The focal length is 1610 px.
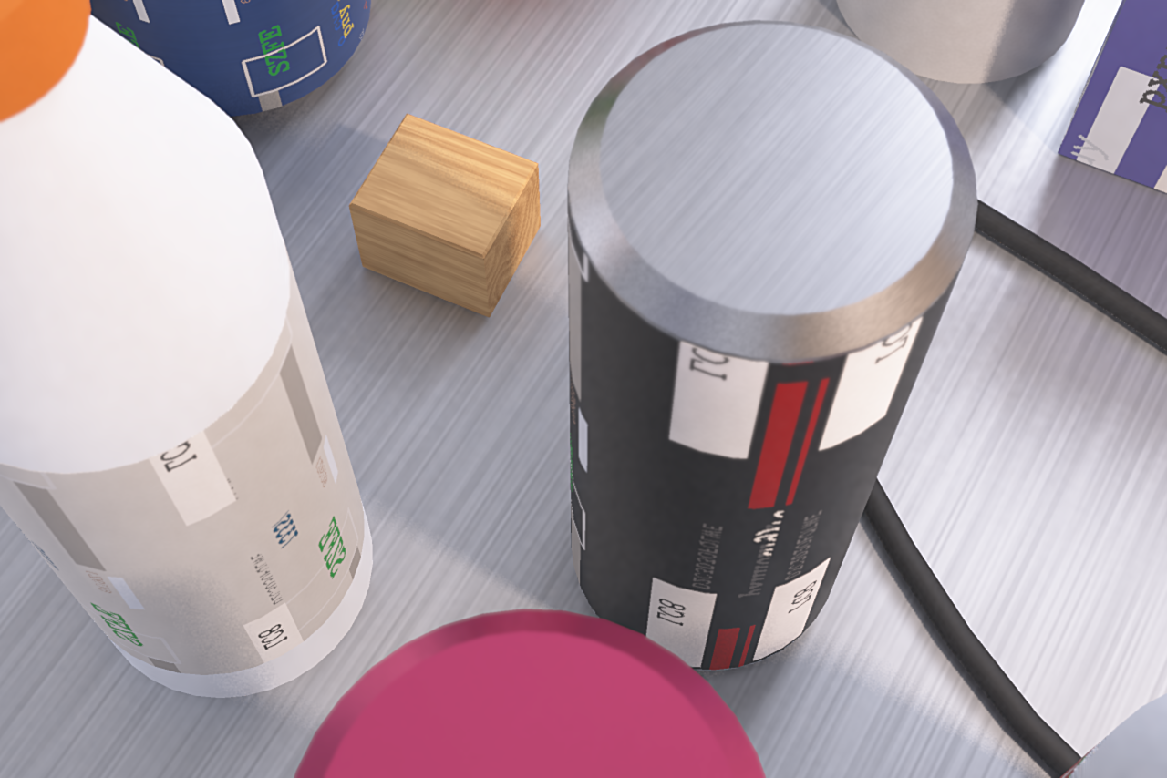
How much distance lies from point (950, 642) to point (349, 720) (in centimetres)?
16.9

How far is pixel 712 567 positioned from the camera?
26.0 centimetres

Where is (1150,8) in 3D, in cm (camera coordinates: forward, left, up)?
(32.1, -11.3, 7.6)

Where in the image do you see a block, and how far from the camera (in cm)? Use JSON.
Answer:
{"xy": [447, 214], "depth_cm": 33.1}

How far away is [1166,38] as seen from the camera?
32.6 cm

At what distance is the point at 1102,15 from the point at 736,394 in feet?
0.751

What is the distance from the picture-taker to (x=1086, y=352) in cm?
34.5

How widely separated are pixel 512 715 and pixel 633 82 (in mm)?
86

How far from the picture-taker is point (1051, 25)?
1.203 feet

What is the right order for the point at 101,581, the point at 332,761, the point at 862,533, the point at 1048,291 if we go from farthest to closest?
the point at 1048,291
the point at 862,533
the point at 101,581
the point at 332,761

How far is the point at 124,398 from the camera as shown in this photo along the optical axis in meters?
0.203

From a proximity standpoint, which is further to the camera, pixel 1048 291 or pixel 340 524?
pixel 1048 291

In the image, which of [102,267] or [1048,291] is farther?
[1048,291]

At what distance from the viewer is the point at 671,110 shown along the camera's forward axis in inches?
8.22

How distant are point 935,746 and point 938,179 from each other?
5.55 inches

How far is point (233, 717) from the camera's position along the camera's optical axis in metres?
0.308

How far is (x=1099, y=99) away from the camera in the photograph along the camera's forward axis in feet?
1.142

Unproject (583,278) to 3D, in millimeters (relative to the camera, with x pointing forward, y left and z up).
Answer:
(211, 0, 15)
